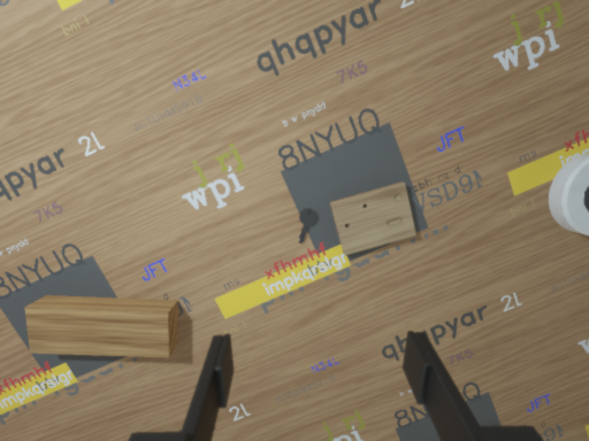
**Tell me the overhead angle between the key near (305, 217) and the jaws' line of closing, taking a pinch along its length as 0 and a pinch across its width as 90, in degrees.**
63°

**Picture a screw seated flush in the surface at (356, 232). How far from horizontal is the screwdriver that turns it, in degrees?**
89°

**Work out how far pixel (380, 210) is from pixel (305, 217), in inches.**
3.2 inches

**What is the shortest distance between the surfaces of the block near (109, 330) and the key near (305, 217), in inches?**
6.1 inches

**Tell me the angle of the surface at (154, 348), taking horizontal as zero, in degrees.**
0°

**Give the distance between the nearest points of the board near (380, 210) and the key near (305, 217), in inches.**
0.7 inches

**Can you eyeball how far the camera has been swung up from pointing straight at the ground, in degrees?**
11°

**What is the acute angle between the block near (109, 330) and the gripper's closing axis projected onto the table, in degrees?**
4°

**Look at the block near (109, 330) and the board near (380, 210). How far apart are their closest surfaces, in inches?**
7.8 inches

